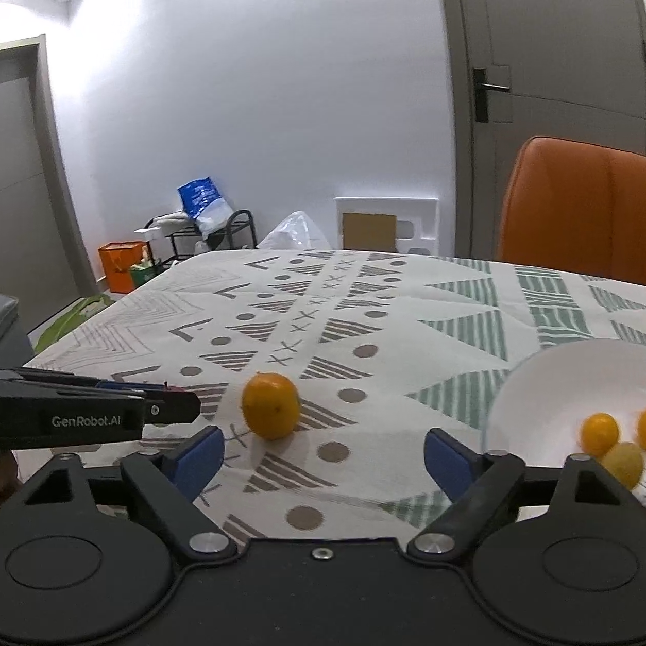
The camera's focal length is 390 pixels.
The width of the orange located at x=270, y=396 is 3.4 cm.
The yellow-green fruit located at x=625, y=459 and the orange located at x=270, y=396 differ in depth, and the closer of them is the yellow-green fruit.
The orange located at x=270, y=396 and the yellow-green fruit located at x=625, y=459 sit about 20.0 cm from each other.
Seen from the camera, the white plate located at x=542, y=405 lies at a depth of 19.4 cm.
